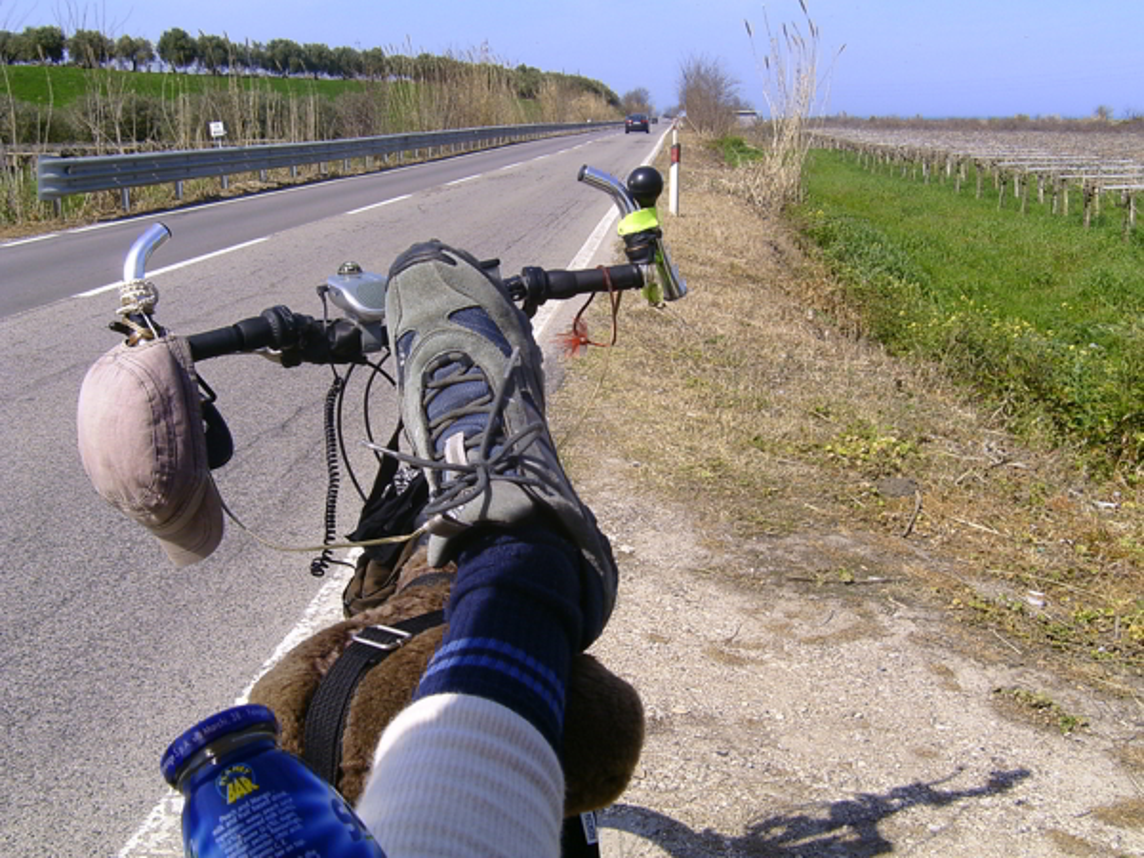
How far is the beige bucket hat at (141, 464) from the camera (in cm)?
132.4
